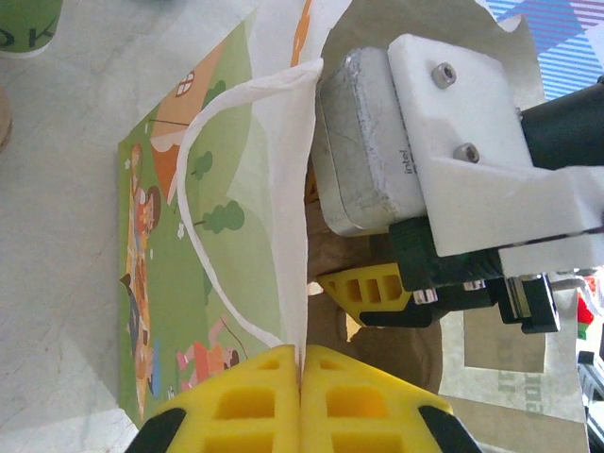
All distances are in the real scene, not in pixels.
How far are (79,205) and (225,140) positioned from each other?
0.692 ft

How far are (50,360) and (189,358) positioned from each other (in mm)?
161

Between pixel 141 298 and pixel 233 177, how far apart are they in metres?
0.149

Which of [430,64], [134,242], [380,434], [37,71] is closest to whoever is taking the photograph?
[380,434]

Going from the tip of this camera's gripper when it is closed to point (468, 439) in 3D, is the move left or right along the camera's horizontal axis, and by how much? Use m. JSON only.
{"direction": "right", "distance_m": 0.025}

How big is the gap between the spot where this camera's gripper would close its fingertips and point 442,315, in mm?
71

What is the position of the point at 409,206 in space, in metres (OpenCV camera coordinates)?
(0.023, -0.004, 0.075)

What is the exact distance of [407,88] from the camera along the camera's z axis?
0.076 m

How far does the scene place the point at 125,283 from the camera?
0.917ft

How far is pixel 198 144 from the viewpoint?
15.7 centimetres

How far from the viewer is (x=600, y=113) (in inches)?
4.36

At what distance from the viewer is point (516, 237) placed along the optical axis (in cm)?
6.8

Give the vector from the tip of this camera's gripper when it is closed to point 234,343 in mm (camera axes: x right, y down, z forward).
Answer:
(-23, 6, 41)

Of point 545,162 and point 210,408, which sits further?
point 545,162

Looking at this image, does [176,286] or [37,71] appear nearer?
[176,286]

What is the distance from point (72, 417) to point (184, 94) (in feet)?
0.802

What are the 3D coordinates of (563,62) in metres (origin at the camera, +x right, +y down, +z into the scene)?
(0.430, -0.265, 0.589)

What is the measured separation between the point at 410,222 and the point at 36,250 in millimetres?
288

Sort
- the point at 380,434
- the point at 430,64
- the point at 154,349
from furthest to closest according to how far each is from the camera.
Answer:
the point at 154,349 > the point at 430,64 > the point at 380,434

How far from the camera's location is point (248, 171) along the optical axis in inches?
4.76

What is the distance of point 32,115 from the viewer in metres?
0.280

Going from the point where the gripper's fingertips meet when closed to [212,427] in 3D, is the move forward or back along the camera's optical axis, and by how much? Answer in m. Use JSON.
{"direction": "back", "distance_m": 0.035}

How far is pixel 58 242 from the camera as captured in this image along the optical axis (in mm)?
277

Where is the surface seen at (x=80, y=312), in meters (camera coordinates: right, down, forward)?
(-0.163, 0.064, 0.278)

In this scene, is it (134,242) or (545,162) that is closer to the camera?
(545,162)

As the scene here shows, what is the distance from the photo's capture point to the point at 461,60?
0.088m

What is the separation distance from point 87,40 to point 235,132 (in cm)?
27.2
